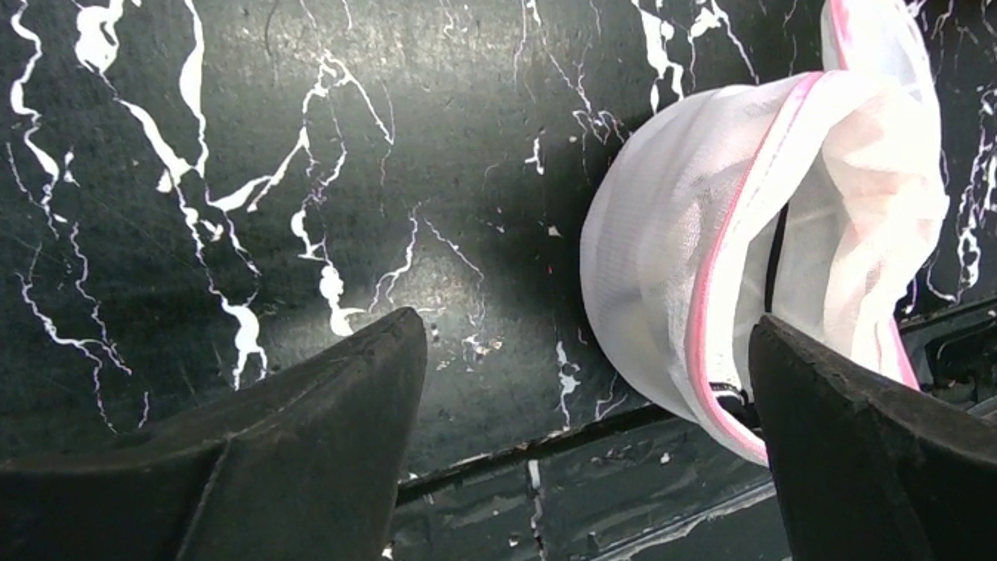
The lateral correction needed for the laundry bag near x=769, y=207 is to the right.
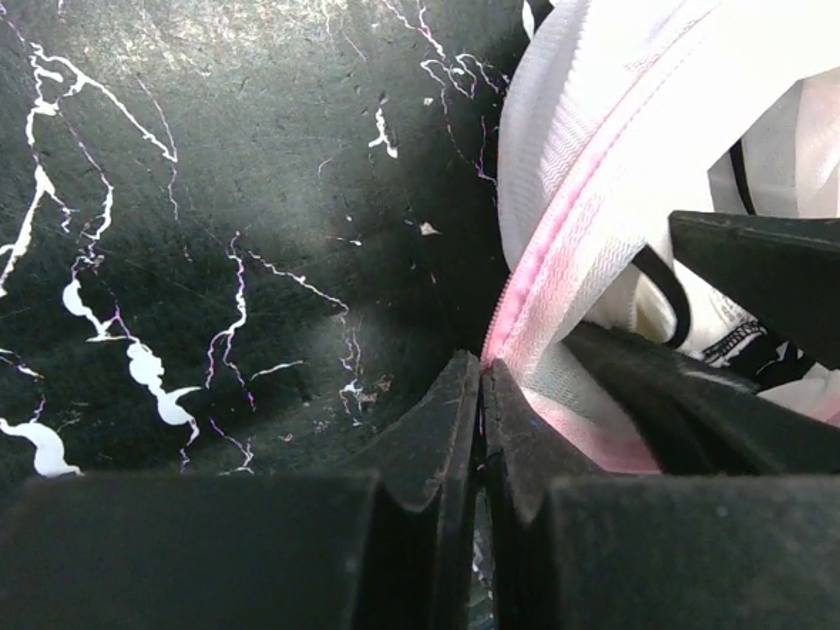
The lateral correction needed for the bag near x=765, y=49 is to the right.
